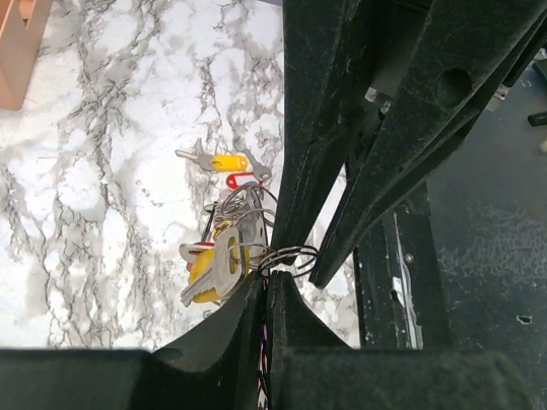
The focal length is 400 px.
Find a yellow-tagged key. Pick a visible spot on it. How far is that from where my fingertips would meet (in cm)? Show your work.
Where the fingertips would meet: pixel (268, 280), depth ≈ 14.9 cm
Yellow-tagged key: pixel (221, 161), depth ≈ 51.2 cm
Forward = object depth − fingertip depth = 51.2 − 14.9 = 36.3 cm
Right of the fingertips ≈ -7.8 cm
Down from the fingertips ≈ -10.7 cm
Straight-line distance = √(forward² + right² + down²) = √(36.3² + (-7.8)² + (-10.7)²) = 38.6 cm
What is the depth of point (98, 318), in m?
0.398
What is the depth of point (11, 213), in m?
0.411
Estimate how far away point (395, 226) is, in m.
0.559
